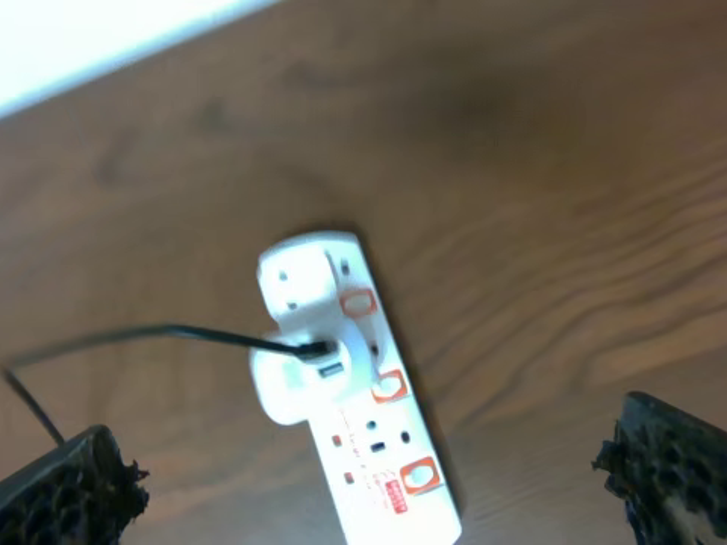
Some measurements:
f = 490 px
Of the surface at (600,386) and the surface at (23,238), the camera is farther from the surface at (23,238).
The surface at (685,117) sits 343 millimeters from the camera.
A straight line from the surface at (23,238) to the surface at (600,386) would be 442 millimeters long.
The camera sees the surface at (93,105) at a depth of 401 millimeters.
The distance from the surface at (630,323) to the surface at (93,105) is 442 millimeters.
